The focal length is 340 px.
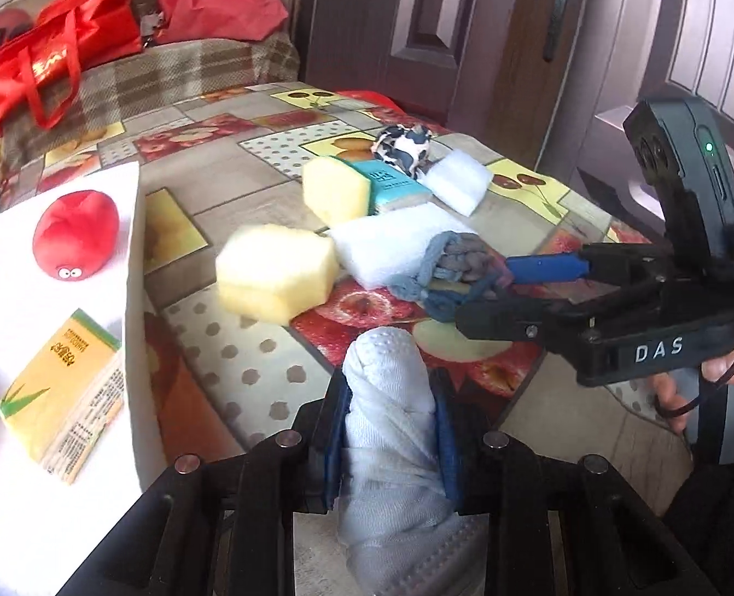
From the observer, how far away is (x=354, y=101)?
1.735 feet

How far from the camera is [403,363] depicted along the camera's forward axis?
94mm

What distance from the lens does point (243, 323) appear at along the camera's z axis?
0.569ft

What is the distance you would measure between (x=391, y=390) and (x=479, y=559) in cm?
5.6

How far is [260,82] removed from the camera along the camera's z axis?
63.9 cm

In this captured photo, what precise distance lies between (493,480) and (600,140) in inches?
26.90

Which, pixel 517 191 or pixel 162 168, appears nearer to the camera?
pixel 162 168

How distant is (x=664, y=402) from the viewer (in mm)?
123

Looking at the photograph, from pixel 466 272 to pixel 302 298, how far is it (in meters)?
0.088

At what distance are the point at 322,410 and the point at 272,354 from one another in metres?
0.078

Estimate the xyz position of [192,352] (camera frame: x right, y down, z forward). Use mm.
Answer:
(-90, 28, 155)

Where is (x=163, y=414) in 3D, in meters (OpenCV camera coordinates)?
(-0.095, 0.053, 0.129)

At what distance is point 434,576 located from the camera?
62mm

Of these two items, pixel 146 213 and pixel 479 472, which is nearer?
pixel 479 472

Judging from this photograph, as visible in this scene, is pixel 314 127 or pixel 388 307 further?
pixel 314 127

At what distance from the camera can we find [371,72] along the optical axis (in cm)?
78.8

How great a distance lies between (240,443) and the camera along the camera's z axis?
12.7 cm

